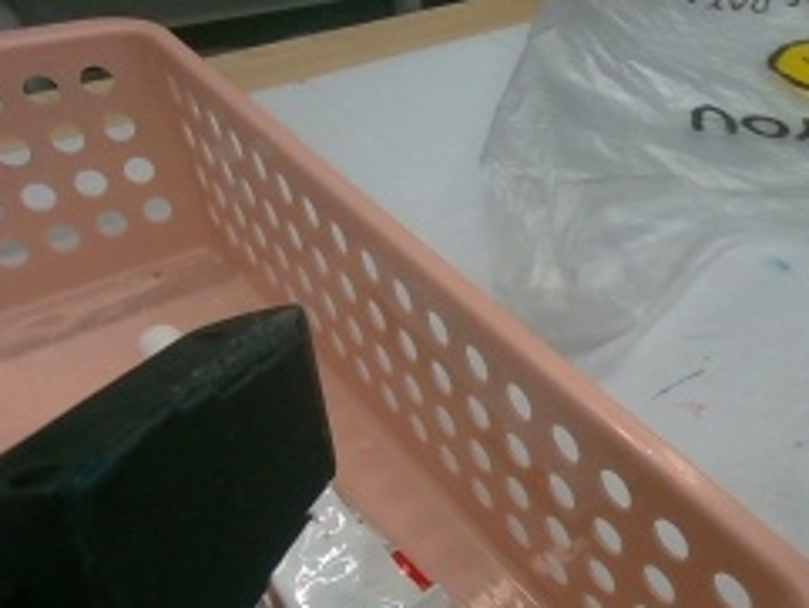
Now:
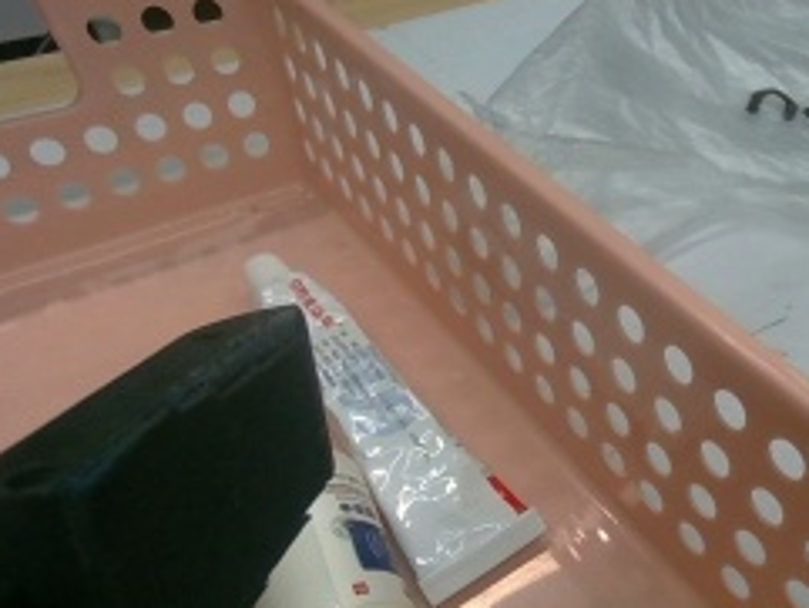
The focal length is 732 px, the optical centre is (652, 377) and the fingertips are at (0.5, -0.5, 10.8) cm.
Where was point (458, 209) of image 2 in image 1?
[353, 281]
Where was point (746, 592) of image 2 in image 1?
out of view
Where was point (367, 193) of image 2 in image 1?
[270, 259]
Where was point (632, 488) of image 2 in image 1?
[539, 560]
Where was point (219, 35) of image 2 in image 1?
[110, 102]
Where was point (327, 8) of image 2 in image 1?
[215, 75]
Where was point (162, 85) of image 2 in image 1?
[50, 154]
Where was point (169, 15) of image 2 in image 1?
[54, 83]
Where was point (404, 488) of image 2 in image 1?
[302, 570]
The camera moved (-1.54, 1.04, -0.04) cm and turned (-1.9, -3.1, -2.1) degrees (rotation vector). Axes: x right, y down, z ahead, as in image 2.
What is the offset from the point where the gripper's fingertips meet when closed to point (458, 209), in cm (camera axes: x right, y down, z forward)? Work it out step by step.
In image 1: (353, 281)
Lens distortion: small
With the camera's turn undone = (353, 281) rotated by (1.9, 3.1, 2.1) degrees = (401, 248)
Disparity in x = 401 - 458 = -57 px
Pixels from centre = 401 - 652 = -251 px
Depth = (focal length * move right - pixels from centre * move ahead) / disparity = (732 * (-1.54) - (-251) * (-0.04)) / (-57) = (-1127.28 - 10.04) / (-57) = -1137.32 / (-57) = 20.0 cm
Right of the camera = (x - centre x) * depth / focal length = (458 - 652) * 20.0 / 732 = -5.3 cm
Down from the camera = (y - centre y) * depth / focal length = (209 - 377) * 20.0 / 732 = -4.6 cm
From the fingertips = (right, down, depth) - fingertips = (-5.3, -4.6, 20.0) - (0.5, -0.5, 10.8) = (-5.8, -4.1, 9.2) cm
Between the fingers? no
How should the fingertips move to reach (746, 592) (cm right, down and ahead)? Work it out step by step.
In image 1: out of view, so can't triangulate
Estimated depth: about 16.8 cm
Right of the camera = (x - centre x) * depth / focal length = (746 - 652) * 16.8 / 732 = 2.2 cm
Down from the camera = (y - centre y) * depth / focal length = (592 - 377) * 16.8 / 732 = 4.9 cm
From the fingertips = (right, down, depth) - fingertips = (2.2, 4.9, 16.8) - (0.5, -0.5, 10.8) = (1.7, 5.4, 6.0) cm
Between the fingers? no
